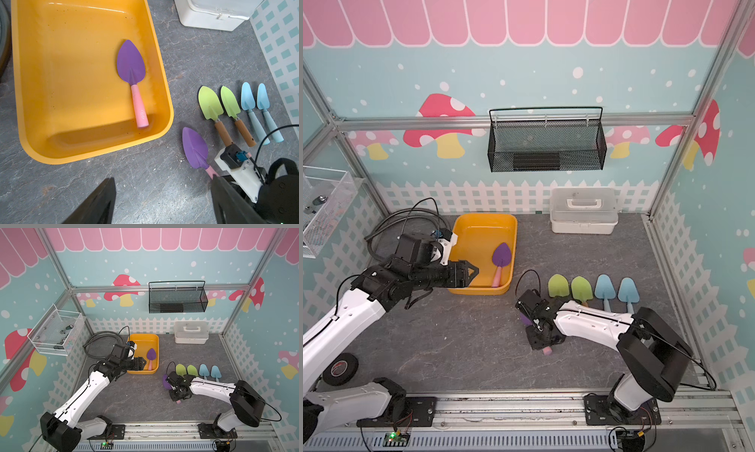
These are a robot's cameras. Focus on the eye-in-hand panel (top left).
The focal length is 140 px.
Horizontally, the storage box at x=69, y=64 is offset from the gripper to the left.
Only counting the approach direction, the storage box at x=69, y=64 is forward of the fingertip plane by 245 mm.
